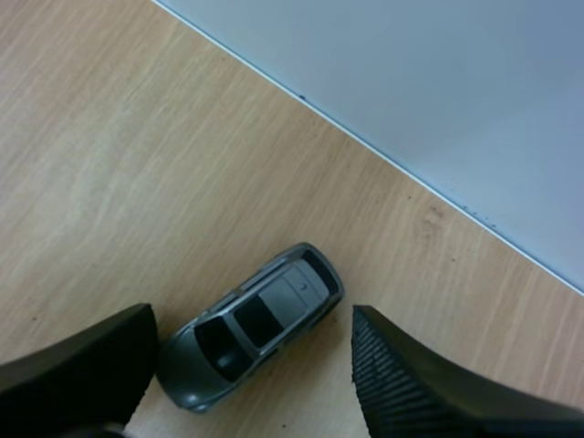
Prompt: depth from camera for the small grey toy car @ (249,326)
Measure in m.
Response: Somewhere near 0.108 m.

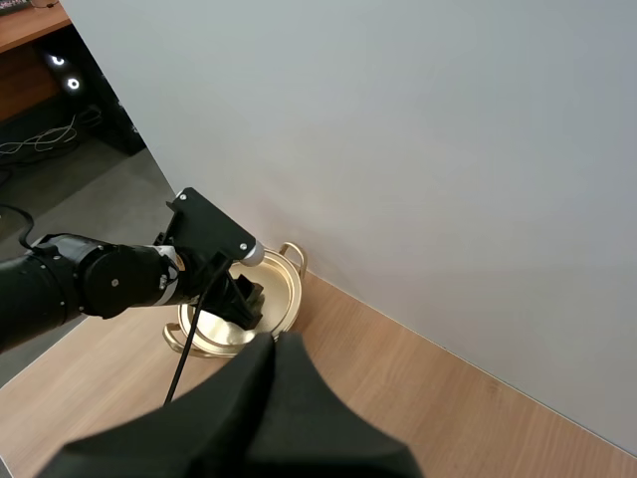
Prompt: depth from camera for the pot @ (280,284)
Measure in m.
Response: Somewhere near 0.539 m.

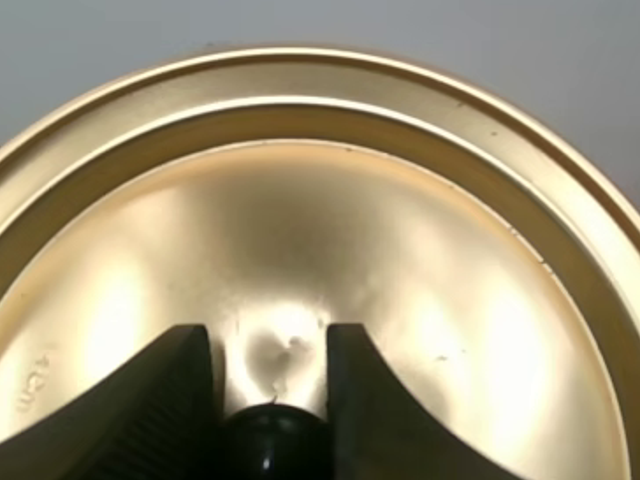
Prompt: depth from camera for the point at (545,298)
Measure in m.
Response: Somewhere near 0.141 m.

